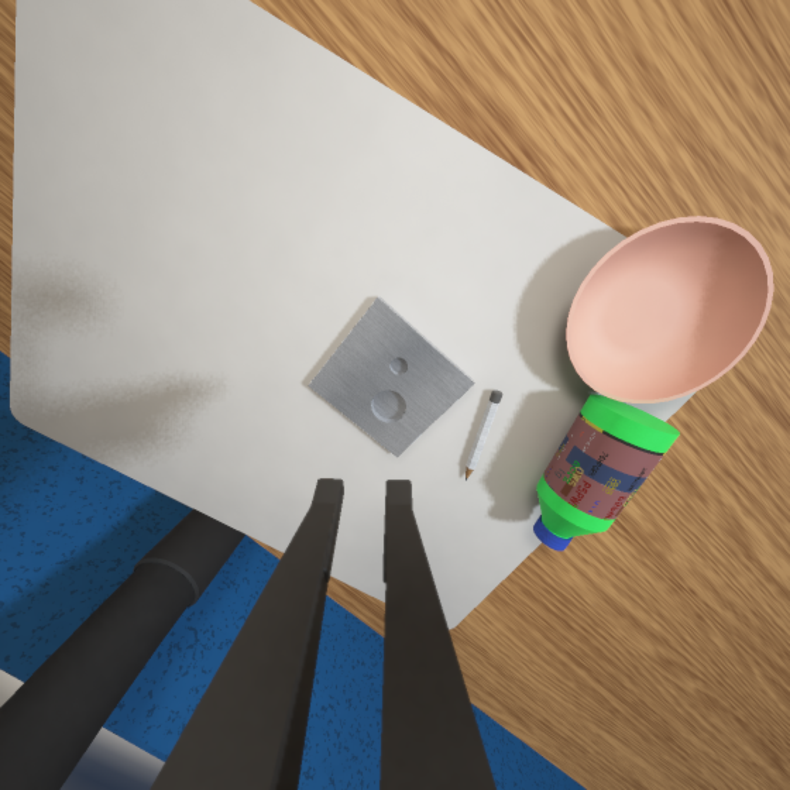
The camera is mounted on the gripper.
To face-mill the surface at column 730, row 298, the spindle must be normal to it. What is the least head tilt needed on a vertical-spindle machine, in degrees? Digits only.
44

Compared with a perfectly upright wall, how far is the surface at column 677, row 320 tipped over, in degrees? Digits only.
89

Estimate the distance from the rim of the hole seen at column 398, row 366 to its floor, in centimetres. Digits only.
0.6

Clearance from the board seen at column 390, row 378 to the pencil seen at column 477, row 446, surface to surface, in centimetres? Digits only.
1.8

